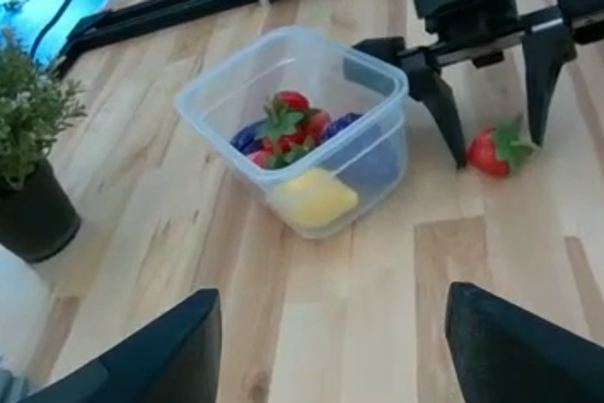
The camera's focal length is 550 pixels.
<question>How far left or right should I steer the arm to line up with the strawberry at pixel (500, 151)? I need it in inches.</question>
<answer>Right by 5 in</answer>
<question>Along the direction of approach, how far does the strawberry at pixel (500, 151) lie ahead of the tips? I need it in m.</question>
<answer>About 0.27 m</answer>
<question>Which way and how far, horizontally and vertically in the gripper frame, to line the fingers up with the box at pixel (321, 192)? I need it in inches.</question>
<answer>Right by 1 in; down by 2 in</answer>
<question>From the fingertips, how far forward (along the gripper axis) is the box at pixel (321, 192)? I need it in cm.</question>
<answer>About 25 cm</answer>
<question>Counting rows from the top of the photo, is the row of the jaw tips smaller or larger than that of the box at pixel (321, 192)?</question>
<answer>Larger</answer>
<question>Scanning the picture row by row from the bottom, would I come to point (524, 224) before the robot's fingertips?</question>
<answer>No</answer>
